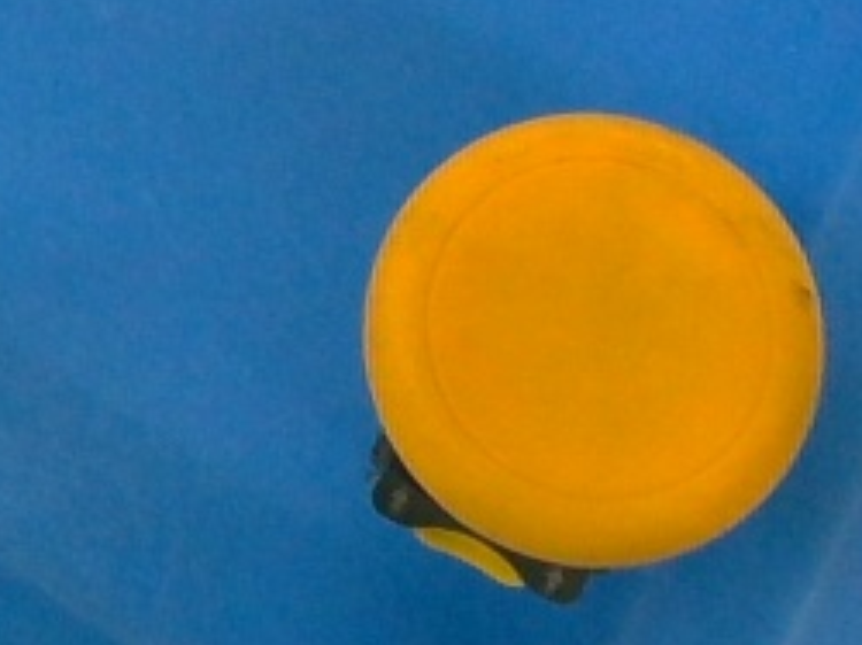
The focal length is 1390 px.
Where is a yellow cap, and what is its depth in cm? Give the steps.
Position in the image: (594, 332)
Edges: (365, 376), (825, 333)
Span in the image = √((825 - 365)² + (376 - 333)²) = 462 px
Real span ≈ 3.9 cm
Depth = focal length · real span / span in the image = 1390 · 3.9 / 462 = 11.7 cm
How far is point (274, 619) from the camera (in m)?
0.180
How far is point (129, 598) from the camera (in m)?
0.181
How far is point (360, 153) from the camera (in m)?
0.196
